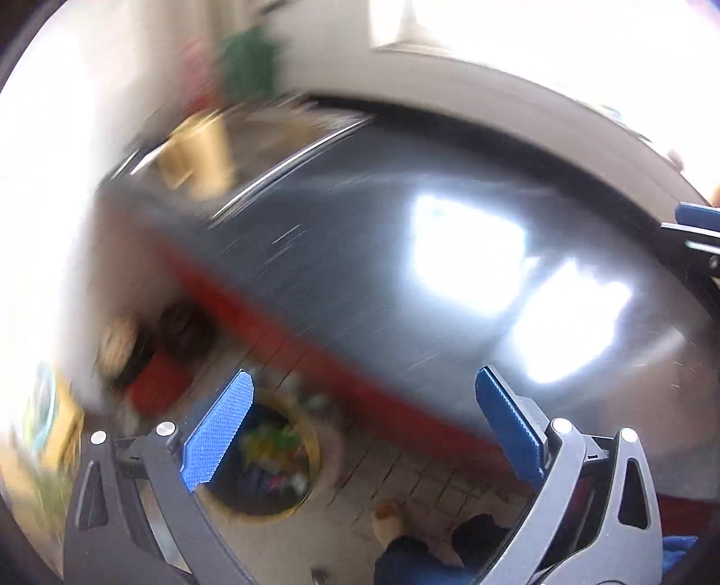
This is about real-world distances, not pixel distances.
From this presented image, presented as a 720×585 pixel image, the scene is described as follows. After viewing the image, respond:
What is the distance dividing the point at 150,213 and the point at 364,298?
0.402 metres

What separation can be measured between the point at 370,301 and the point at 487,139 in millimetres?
462

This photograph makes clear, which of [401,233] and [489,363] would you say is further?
[401,233]

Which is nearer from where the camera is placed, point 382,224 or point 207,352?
point 382,224

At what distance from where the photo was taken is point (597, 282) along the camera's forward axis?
0.255 meters

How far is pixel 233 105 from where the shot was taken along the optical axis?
60.0cm

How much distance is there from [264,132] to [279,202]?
0.418 meters

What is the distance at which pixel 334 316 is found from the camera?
23.6 cm

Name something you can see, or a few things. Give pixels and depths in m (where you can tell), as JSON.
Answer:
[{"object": "tiled floor", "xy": [396, 477], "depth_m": 0.739}, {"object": "round yellow-rimmed bin", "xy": [263, 518]}, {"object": "dark glossy table", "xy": [360, 270], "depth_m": 0.265}, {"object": "red box", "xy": [153, 387], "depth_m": 0.740}]

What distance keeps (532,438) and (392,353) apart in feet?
0.511

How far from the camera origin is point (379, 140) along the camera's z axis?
0.450 m

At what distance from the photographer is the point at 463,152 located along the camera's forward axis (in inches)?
16.99

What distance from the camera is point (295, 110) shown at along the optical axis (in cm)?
53.7

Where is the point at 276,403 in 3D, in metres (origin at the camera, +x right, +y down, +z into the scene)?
(-0.154, 0.201, 0.454)

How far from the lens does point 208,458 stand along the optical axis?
68 millimetres

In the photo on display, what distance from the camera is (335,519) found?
659 mm

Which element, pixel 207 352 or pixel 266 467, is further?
pixel 207 352

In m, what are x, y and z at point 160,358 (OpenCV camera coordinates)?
(-0.691, 0.229, 0.749)
